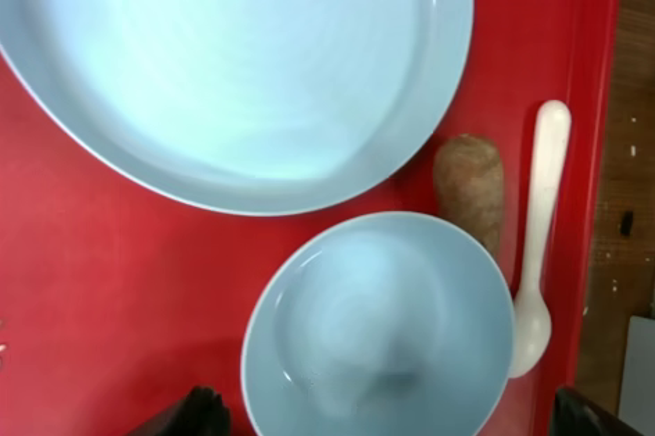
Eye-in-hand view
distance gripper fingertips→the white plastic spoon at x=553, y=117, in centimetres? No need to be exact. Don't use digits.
twenty centimetres
